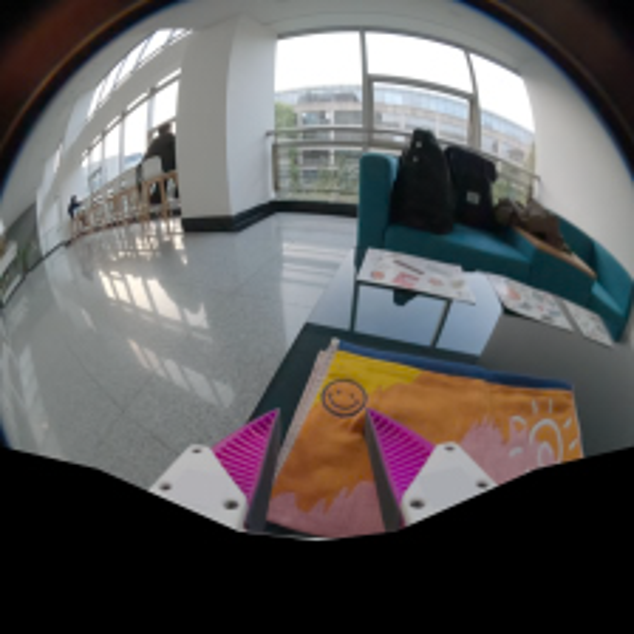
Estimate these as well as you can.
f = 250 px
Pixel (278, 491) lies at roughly 14.4 centimetres from the camera.
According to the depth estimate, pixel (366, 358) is 25.5 centimetres from the camera.
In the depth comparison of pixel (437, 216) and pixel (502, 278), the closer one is pixel (502, 278).
